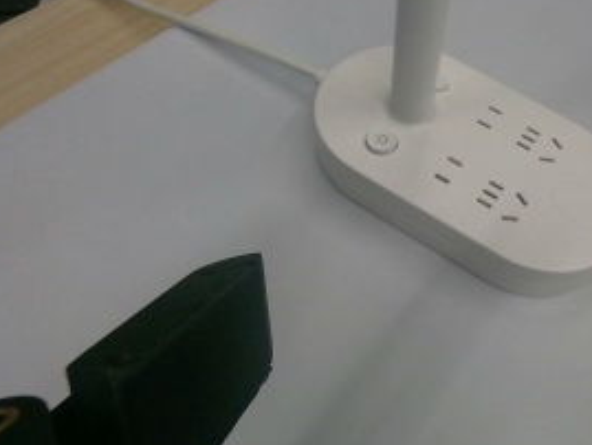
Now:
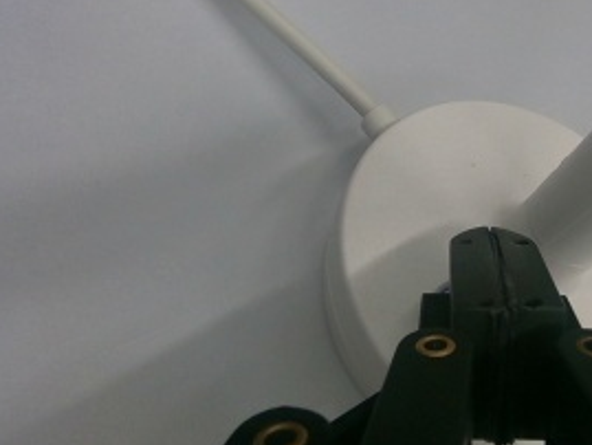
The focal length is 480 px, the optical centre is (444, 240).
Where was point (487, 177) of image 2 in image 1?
[378, 83]
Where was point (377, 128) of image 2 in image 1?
[319, 80]
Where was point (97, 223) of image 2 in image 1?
[211, 166]
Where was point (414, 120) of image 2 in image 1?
[334, 69]
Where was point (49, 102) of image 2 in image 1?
[167, 123]
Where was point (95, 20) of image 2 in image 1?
[167, 79]
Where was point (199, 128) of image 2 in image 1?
[236, 113]
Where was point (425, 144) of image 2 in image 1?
[343, 78]
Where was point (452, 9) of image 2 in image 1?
[348, 1]
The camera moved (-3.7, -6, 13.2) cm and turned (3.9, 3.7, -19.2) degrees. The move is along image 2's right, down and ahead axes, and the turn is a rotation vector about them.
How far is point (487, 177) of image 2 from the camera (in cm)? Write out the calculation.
Match in image 1: (378, 83)
Lens distortion: small
With the camera's turn undone = (378, 83) rotated by (-3.9, -3.7, 19.2) degrees = (398, 99)
Shift in x = 398 - 487 = -89 px
Pixels from centre = 398 - 444 = -46 px
Depth = (focal length · move right - pixels from centre · move ahead) / shift = (480 · (-3.7) - (-46) · 13.2) / (-89) = (-1776 - (-607.2)) / (-89) = -1168.8 / (-89) = 13.1 cm
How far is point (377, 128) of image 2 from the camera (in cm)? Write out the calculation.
Match in image 1: (319, 80)
Lens distortion: small
With the camera's turn undone = (319, 80) rotated by (-3.9, -3.7, 19.2) degrees = (343, 76)
Shift in y = 76 - 128 = -52 px
Pixels from centre = 76 - 240 = -164 px
Depth = (focal length · move down - pixels from centre · move ahead) / shift = (480 · (-6) - (-164) · 13.2) / (-52) = (-2880 - (-2164.8)) / (-52) = -715.2 / (-52) = 13.8 cm
